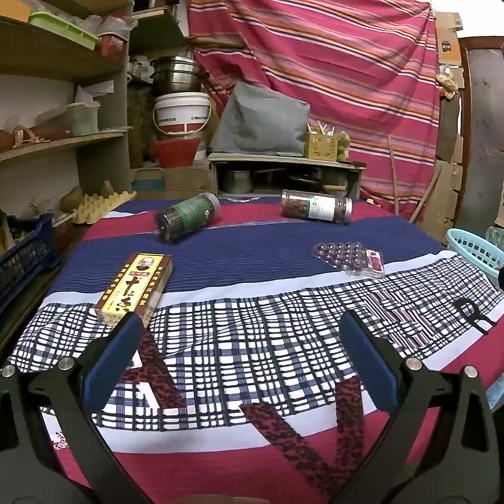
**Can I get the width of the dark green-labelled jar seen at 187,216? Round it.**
about 6 cm

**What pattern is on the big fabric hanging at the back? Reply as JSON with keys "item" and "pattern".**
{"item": "hanging fabric", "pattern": "stripes"}

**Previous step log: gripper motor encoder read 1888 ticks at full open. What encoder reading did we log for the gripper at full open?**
The logged reading at full open was 1888 ticks.

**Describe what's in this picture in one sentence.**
A two-fingered gripper faces a table covered with a patterned cloth holding two jars, a yellow box and a clear plastic blister-type pack, with cluttered shelves and a hanging cloth behind.

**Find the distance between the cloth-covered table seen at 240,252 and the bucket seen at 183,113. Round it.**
about 100 cm

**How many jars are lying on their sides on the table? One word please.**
Two

